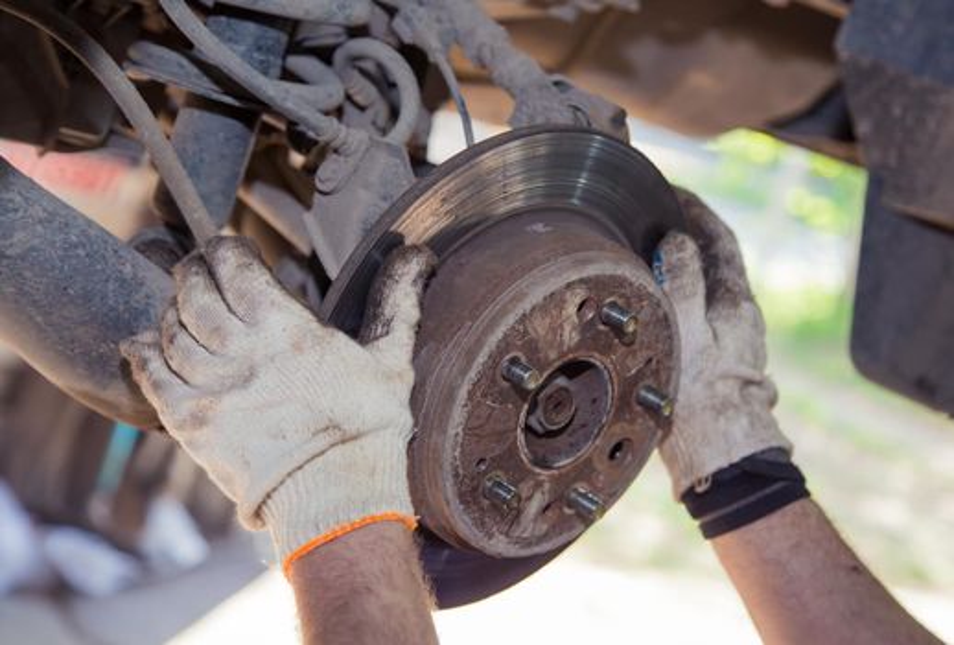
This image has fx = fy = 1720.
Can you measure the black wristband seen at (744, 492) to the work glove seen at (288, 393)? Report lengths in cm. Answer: 35.8 cm
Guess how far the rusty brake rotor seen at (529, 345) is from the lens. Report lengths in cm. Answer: 90.6 cm
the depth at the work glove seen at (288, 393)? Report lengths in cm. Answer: 87.5 cm
